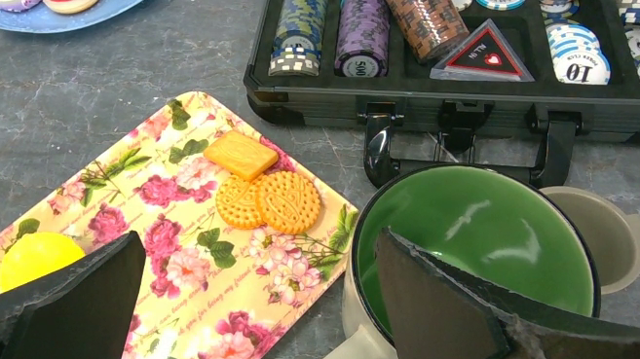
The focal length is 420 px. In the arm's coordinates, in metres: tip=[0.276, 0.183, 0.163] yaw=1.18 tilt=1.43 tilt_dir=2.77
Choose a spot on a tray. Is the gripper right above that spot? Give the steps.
Tray: at (229, 306)
Where the gripper would land: (288, 332)
Offset right in the image ~ -0.041 m
Offset up in the image ~ 0.021 m
Image right, in the arm's axes = (cos(yaw), sin(yaw)) = (cos(1.18), sin(1.18)) = (0.381, 0.925)
Image up, in the arm's axes = (-sin(yaw), cos(yaw)) = (-0.925, 0.381)
Move = offset right * image right + offset up * image up = -0.041 * (0.381, 0.925) + 0.021 * (-0.925, 0.381) = (-0.035, -0.030) m
New position = tip + move = (0.276, 0.183) + (-0.035, -0.030) = (0.241, 0.153) m
Length of the move = sqrt((-0.035)**2 + (-0.030)**2) = 0.046 m
Lined up (within 0.02 m)? 0.046 >= 0.02, so no
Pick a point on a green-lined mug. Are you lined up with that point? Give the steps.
Green-lined mug: at (478, 217)
Where the gripper would land: (288, 332)
Offset right in the image ~ 0.109 m
Offset up in the image ~ 0.044 m
Image right, in the arm's axes = (cos(yaw), sin(yaw)) = (cos(1.18), sin(1.18)) = (0.381, 0.925)
Image up, in the arm's axes = (-sin(yaw), cos(yaw)) = (-0.925, 0.381)
Move = offset right * image right + offset up * image up = 0.109 * (0.381, 0.925) + 0.044 * (-0.925, 0.381) = (0.001, 0.118) m
New position = tip + move = (0.276, 0.183) + (0.001, 0.118) = (0.277, 0.301) m
Length of the move = sqrt(0.001**2 + 0.118**2) = 0.118 m
Lined up (within 0.02 m)? 0.118 >= 0.02, so no
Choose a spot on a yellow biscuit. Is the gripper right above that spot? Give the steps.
Yellow biscuit: at (238, 153)
Where the gripper would land: (288, 332)
Offset right in the image ~ -0.035 m
Offset up in the image ~ 0.138 m
Image right, in the arm's axes = (cos(yaw), sin(yaw)) = (cos(1.18), sin(1.18)) = (0.381, 0.925)
Image up, in the arm's axes = (-sin(yaw), cos(yaw)) = (-0.925, 0.381)
Move = offset right * image right + offset up * image up = -0.035 * (0.381, 0.925) + 0.138 * (-0.925, 0.381) = (-0.141, 0.020) m
New position = tip + move = (0.276, 0.183) + (-0.141, 0.020) = (0.135, 0.203) m
Length of the move = sqrt((-0.141)**2 + 0.020**2) = 0.142 m
Lined up (within 0.02 m)? 0.142 >= 0.02, so no
